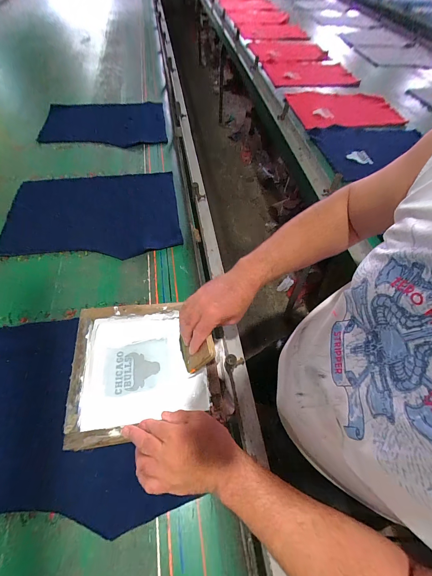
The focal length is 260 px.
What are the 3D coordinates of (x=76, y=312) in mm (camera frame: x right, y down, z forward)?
(-307, 54, 573)

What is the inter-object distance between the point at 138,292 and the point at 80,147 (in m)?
0.707

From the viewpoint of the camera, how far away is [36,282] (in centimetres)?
62.0

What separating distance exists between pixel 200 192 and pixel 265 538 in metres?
0.781

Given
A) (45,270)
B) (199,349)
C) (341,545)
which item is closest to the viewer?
(341,545)

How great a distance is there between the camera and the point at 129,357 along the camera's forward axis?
1.717 ft

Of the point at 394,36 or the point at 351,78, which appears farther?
the point at 394,36

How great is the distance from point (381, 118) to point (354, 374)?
1.255 m

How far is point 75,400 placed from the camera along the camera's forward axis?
0.436m

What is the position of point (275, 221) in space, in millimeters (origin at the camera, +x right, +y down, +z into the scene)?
(438, -495, 1933)

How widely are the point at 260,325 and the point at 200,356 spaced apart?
1194 mm

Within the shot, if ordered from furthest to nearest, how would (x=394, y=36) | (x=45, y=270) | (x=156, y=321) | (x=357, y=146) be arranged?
(x=394, y=36) → (x=357, y=146) → (x=45, y=270) → (x=156, y=321)

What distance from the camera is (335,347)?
1.124ft

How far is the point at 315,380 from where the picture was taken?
35.2 cm

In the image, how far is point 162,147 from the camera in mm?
968

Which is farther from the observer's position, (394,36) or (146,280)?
(394,36)

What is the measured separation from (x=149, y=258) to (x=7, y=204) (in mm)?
483

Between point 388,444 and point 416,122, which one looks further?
point 416,122

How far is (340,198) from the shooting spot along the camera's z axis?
428mm

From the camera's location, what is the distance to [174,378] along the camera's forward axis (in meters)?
0.516

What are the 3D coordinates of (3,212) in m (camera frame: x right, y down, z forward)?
(-0.612, -0.217, 0.750)

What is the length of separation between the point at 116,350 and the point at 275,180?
79.59 inches

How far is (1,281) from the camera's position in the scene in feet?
2.009
